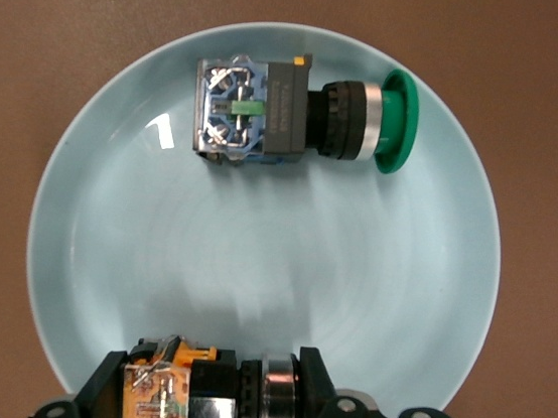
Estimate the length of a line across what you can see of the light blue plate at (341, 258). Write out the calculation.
True size ≈ 17.6 cm
Edges: (37, 195), (498, 234)
Size in the image = √((498 − 37)² + (234 − 195)²) = 463 px
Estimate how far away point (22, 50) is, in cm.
16.1
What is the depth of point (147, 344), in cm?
15.1
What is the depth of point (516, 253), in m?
0.171
